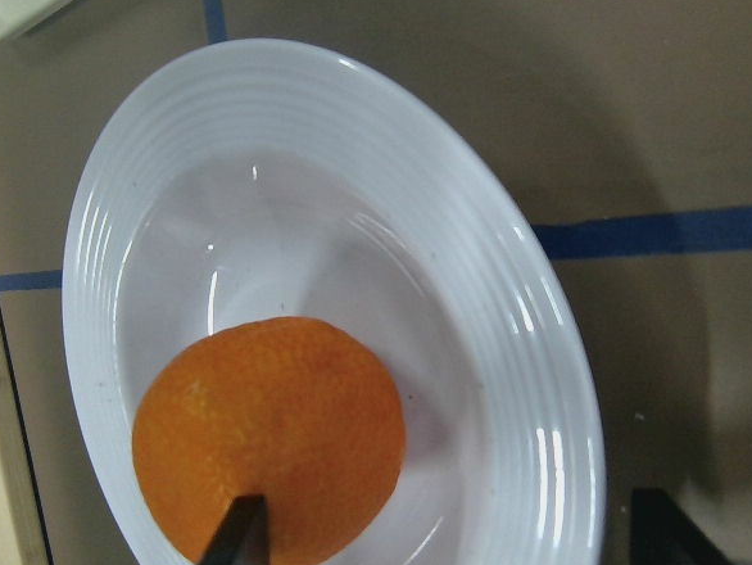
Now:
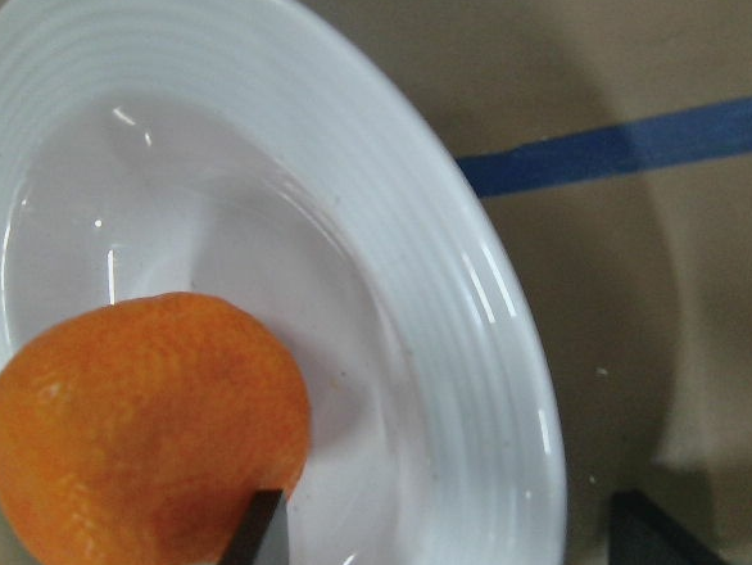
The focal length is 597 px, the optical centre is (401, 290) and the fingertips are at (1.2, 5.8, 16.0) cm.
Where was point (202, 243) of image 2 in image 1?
[295, 273]
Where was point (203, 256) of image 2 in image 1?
[295, 284]
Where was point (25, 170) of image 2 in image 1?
[154, 199]
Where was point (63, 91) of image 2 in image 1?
[199, 140]
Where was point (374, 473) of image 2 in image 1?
[439, 485]
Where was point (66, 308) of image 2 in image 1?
[168, 317]
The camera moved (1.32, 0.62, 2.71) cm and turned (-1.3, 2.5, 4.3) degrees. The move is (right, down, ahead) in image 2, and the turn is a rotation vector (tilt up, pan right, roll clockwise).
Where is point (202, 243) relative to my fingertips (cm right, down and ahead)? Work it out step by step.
In image 1: (295, 273)
Lens distortion: small
With the camera's turn undone = (295, 273) rotated by (1.3, -2.5, -4.3) degrees = (266, 268)
Parallax in x = 266 - 202 = 64 px
Pixels from centre = 266 - 401 = -135 px
Depth = (focal length · move right - pixels from centre · move ahead) / parallax = (597 · 1.32 - (-135) · 2.71) / 64 = (788.04 - (-365.85)) / 64 = 1153.89 / 64 = 18.0 cm
Right of the camera = (x - centre x) · depth / focal length = (202 - 401) · 18.0 / 597 = -6.0 cm
Down from the camera = (y - centre y) · depth / focal length = (243 - 290) · 18.0 / 597 = -1.4 cm
From the fingertips = (right, down, depth) - fingertips = (-6.0, -1.4, 18.0) - (1.2, 5.8, 16.0) = (-7.2, -7.2, 2.0) cm
Is that point where the fingertips would close? no
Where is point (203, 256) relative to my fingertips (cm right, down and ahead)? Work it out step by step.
In image 1: (295, 284)
Lens distortion: small
With the camera's turn undone = (295, 284) rotated by (1.3, -2.5, -4.3) degrees = (267, 279)
Parallax in x = 267 - 203 = 64 px
Pixels from centre = 267 - 401 = -134 px
Depth = (focal length · move right - pixels from centre · move ahead) / parallax = (597 · 1.32 - (-134) · 2.71) / 64 = (788.04 - (-363.14)) / 64 = 1151.18 / 64 = 18.0 cm
Right of the camera = (x - centre x) · depth / focal length = (203 - 401) · 18.0 / 597 = -6.0 cm
Down from the camera = (y - centre y) · depth / focal length = (256 - 290) · 18.0 / 597 = -1.0 cm
From the fingertips = (right, down, depth) - fingertips = (-6.0, -1.0, 18.0) - (1.2, 5.8, 16.0) = (-7.2, -6.8, 2.0) cm
Is that point where the fingertips would close? no
